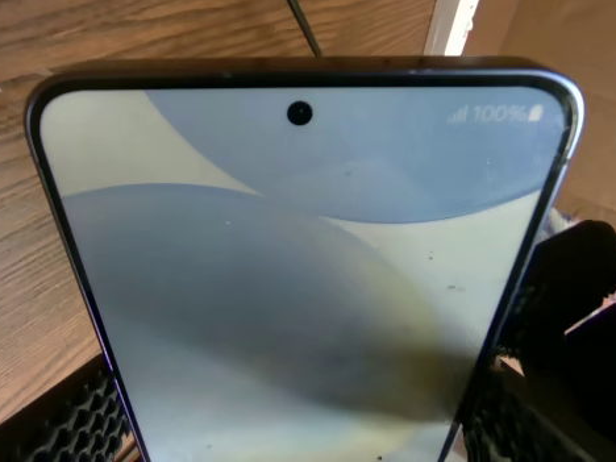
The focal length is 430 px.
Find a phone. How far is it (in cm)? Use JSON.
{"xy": [300, 204], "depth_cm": 6.3}
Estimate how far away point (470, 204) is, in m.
0.062
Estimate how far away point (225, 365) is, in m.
0.080
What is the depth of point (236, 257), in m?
0.068
